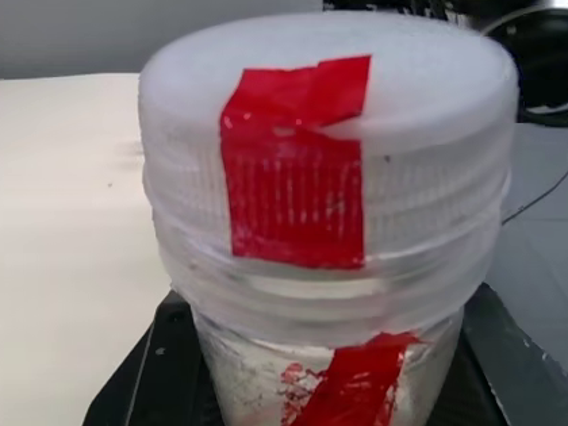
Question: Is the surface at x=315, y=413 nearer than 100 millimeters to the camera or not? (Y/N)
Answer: Y.

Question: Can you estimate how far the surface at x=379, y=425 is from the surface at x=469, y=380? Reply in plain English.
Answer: Measured point to point, the surface at x=469, y=380 and the surface at x=379, y=425 are 12 millimeters apart.

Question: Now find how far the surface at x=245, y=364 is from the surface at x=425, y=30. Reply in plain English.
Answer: The estimated distance from the surface at x=245, y=364 to the surface at x=425, y=30 is 48 millimeters.

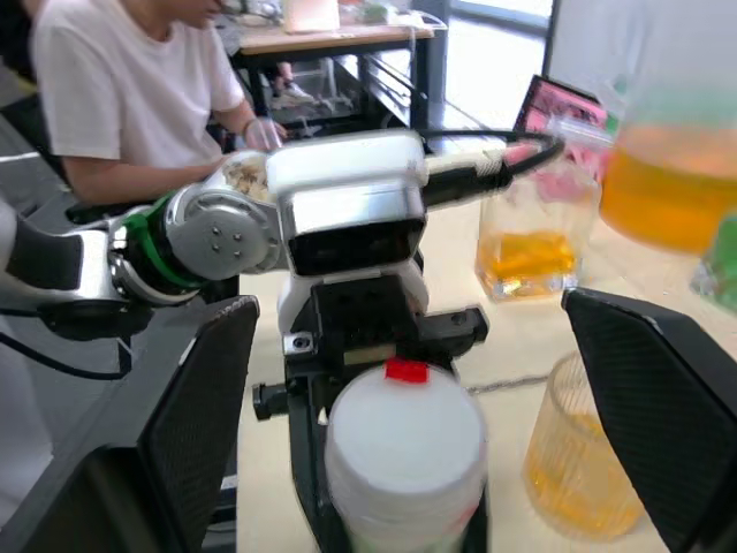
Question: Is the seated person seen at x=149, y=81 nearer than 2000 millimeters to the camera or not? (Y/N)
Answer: Y.

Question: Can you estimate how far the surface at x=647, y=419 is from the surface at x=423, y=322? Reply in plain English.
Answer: Measured point to point, the surface at x=423, y=322 and the surface at x=647, y=419 are 100 millimeters apart.

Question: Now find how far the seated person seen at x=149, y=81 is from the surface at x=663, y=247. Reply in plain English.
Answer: The estimated distance from the seated person seen at x=149, y=81 to the surface at x=663, y=247 is 877 millimeters.

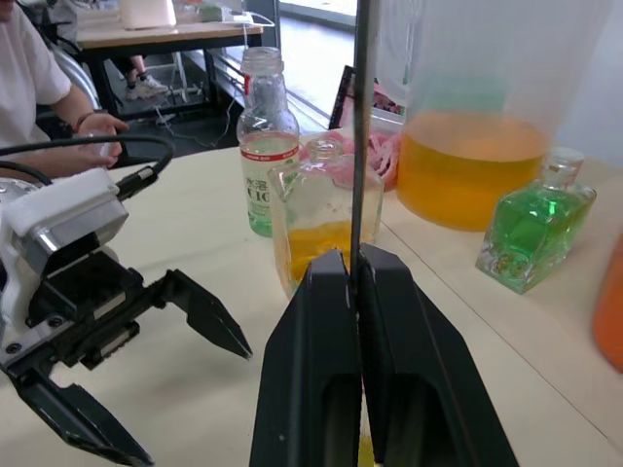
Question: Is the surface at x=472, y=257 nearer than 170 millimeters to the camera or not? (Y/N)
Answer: N.

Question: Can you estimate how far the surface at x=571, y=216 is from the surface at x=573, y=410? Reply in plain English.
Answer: Measured point to point, the surface at x=573, y=410 and the surface at x=571, y=216 are 167 millimeters apart.

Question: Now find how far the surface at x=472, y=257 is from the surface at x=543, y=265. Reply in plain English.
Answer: The estimated distance from the surface at x=472, y=257 to the surface at x=543, y=265 is 71 millimeters.

